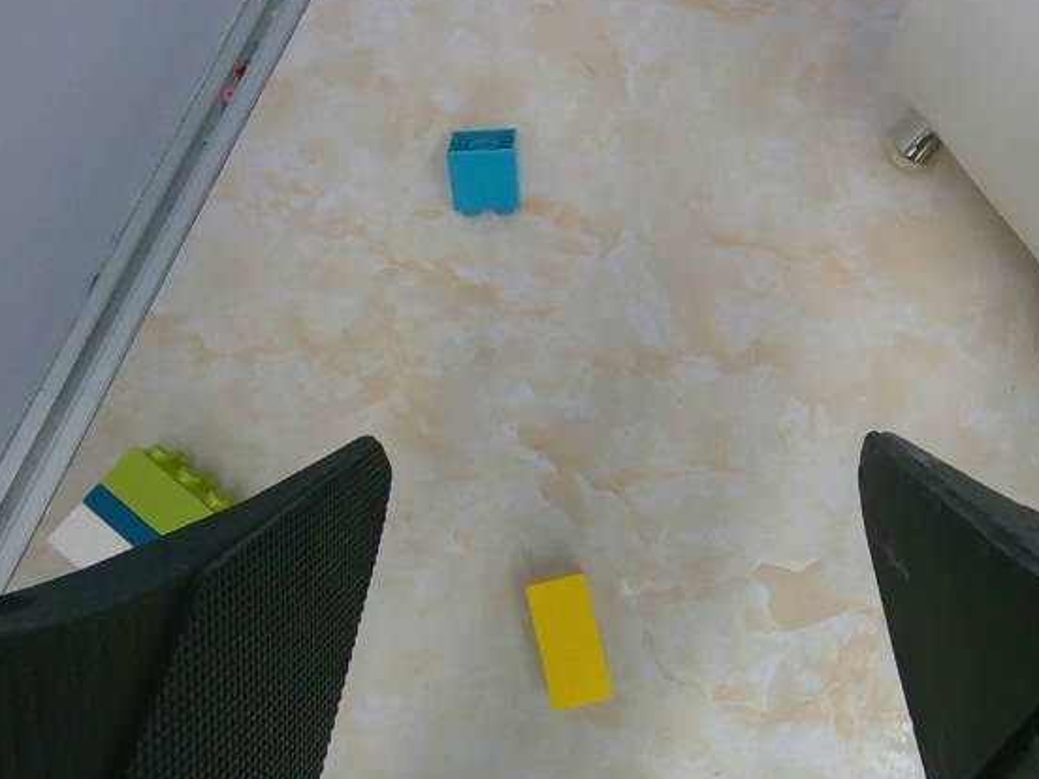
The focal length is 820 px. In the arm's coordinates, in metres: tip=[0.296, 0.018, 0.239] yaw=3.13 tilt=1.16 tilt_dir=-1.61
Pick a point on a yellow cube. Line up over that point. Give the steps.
Yellow cube: pixel (558, 597)
Going straight down, the gripper lands at: (592, 535)
Offset right in the image ≈ -0.015 m
Offset up in the image ≈ -0.027 m
Image right, in the arm's axes = (cos(yaw), sin(yaw)) = (cos(3.13), sin(3.13)) = (-1.000, 0.012)
Image up, in the arm's axes = (-sin(yaw), cos(yaw)) = (-0.012, -1.000)
Move = offset right × image right + offset up × image up = -0.015 × (-1.000, 0.012) + (-0.027) × (-0.012, -1.000) = (0.015, 0.027) m
New position = tip + move = (0.296, 0.018) + (0.015, 0.027) = (0.311, 0.045) m
Length of the move = √(0.015² + 0.027²) = 0.031 m
Lined up already (within 0.02 m)? 0.031 ≥ 0.02, so no
